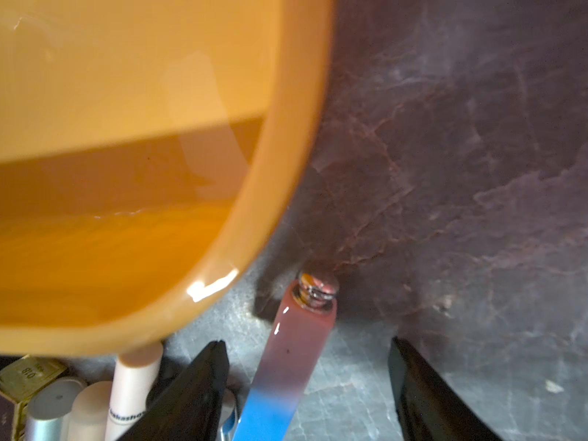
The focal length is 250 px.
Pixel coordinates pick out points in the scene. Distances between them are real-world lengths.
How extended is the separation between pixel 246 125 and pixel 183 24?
0.042 metres

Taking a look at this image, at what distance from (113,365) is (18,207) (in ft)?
0.296

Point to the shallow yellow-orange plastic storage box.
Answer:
(293,160)

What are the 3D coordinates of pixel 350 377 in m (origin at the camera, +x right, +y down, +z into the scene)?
(0.025, 0.065, 0.109)

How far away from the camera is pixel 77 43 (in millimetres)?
106

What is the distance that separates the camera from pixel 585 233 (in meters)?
0.078

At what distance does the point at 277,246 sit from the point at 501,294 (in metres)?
0.087

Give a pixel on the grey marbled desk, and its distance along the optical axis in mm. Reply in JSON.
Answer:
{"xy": [491, 343], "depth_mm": 92}

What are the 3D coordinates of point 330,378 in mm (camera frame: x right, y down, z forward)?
(17, 66, 112)

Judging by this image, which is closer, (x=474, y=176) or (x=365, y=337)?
(x=474, y=176)

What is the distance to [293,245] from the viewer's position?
0.104 meters

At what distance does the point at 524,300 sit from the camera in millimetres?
87

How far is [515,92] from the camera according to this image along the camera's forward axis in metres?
0.076

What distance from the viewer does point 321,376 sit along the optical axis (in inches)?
4.44

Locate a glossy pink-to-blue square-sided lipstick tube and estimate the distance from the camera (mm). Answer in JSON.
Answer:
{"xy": [293, 355], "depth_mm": 91}

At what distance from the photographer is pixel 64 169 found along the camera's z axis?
0.120 metres

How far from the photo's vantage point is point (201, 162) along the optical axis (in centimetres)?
10.3

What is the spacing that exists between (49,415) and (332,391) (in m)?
0.142
